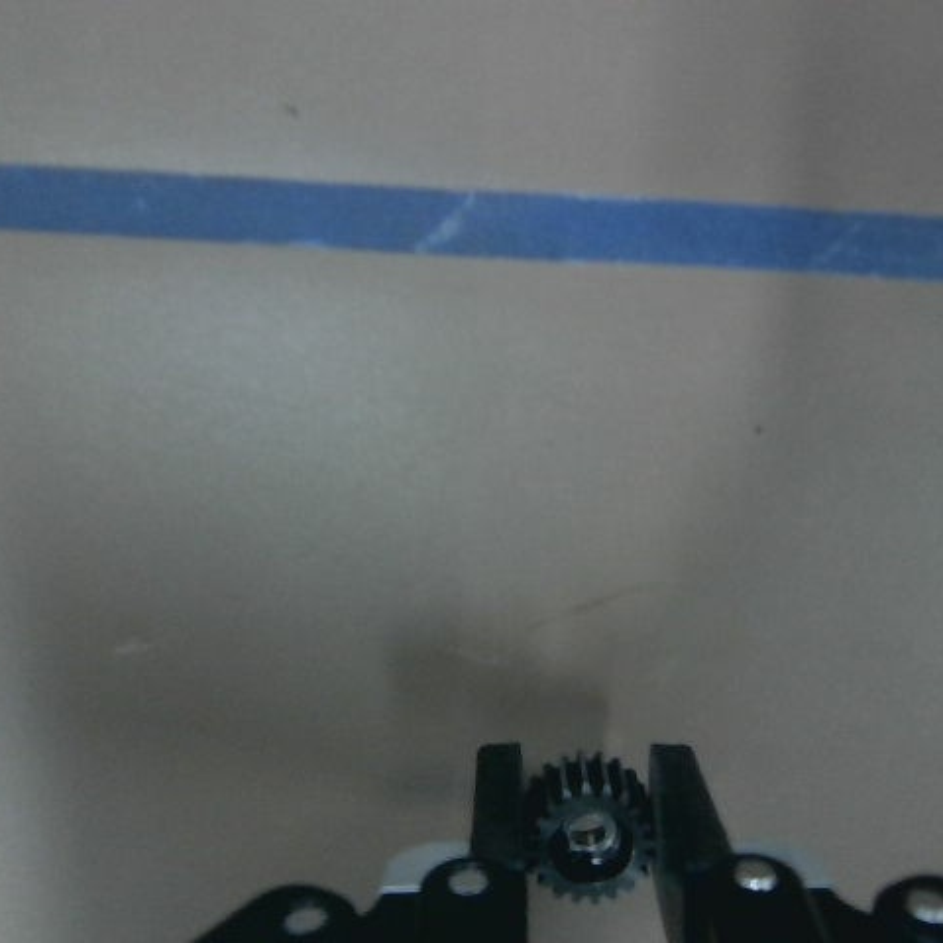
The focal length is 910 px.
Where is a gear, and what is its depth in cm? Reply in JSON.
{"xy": [590, 804], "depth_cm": 13.6}
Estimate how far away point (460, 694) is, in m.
0.162
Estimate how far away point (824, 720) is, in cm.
16.3
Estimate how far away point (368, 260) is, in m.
0.145
